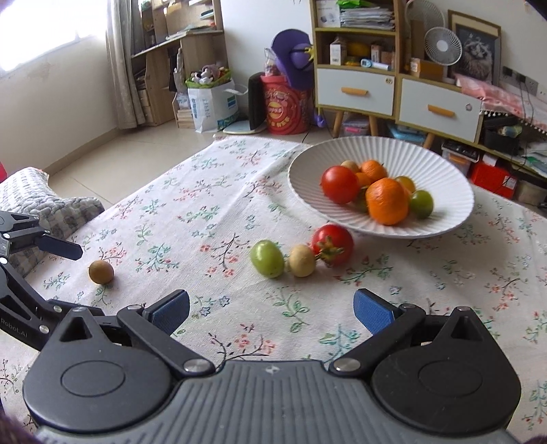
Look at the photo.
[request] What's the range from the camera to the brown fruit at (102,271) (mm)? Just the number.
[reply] 215
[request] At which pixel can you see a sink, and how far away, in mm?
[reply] can't see any sink
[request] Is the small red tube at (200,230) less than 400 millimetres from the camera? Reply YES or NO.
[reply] not in the image
